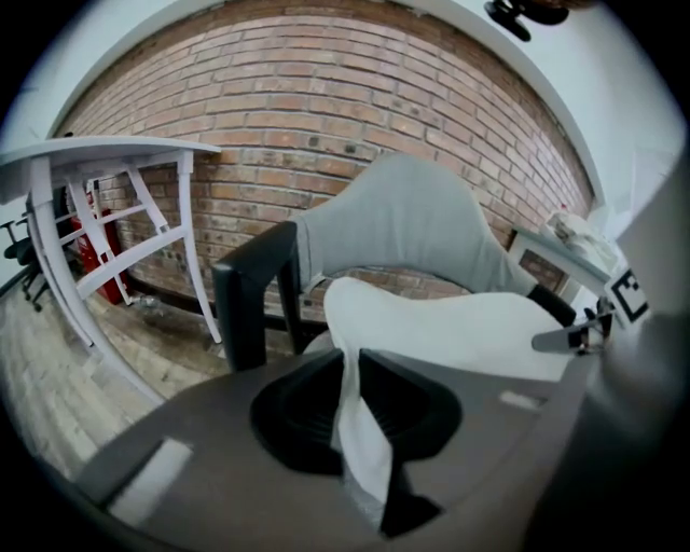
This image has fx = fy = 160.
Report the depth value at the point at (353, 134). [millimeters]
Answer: 391 mm
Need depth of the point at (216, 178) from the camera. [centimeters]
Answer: 41.2 cm
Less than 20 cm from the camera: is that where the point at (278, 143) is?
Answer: No
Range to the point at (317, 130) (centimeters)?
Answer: 38.1 cm
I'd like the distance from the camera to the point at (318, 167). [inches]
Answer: 17.1 in
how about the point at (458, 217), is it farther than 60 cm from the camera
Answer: No
